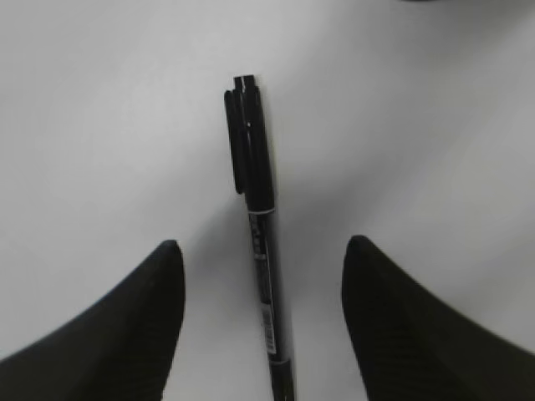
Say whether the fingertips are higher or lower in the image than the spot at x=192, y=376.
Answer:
higher
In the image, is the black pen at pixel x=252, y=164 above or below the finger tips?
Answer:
above
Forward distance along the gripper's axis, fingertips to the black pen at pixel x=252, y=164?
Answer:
37 millimetres
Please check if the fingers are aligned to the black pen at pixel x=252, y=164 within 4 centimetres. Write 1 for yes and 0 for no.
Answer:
1
